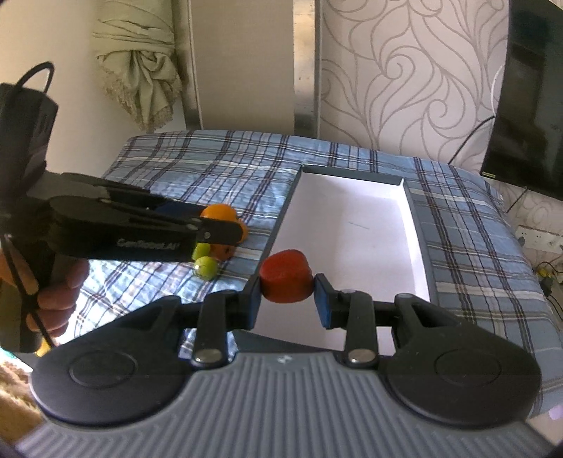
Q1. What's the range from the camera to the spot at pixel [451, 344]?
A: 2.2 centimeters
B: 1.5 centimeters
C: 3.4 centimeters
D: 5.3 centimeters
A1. D

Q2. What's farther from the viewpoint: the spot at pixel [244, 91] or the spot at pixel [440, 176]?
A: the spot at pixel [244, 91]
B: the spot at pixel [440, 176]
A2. A

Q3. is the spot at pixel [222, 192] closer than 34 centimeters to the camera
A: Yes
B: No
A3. B

